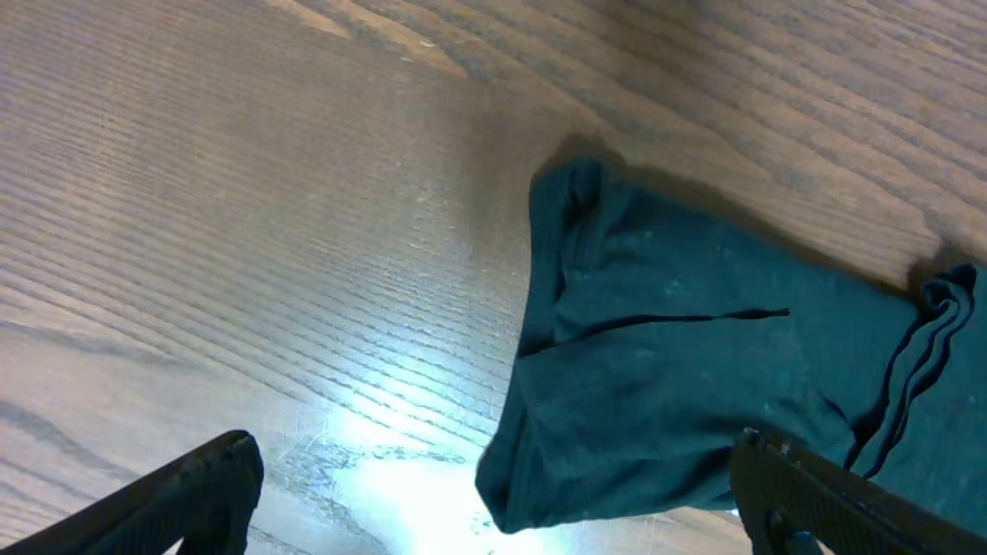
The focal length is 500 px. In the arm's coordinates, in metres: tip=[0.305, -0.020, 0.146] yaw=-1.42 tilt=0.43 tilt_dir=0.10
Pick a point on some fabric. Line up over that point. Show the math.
Fabric: pixel (700, 338)
Where the gripper would land: (489, 337)
Error right in the image ~ 0.104 m
Error up in the image ~ 0.001 m
Image right, in the arm's axes = (cos(yaw), sin(yaw)) = (cos(-1.42), sin(-1.42)) = (0.150, -0.989)
Image up, in the arm's axes = (-sin(yaw), cos(yaw)) = (0.989, 0.150)
Move = error right * image right + error up * image up = 0.104 * (0.150, -0.989) + 0.001 * (0.989, 0.150) = (0.017, -0.103) m
Goal = tip + move = (0.305, -0.020) + (0.017, -0.103) = (0.322, -0.123) m
Distance to move = sqrt(0.017**2 + (-0.103)**2) = 0.104 m
Lined up before moving (within 0.02 m)? 0.104 >= 0.02, so no
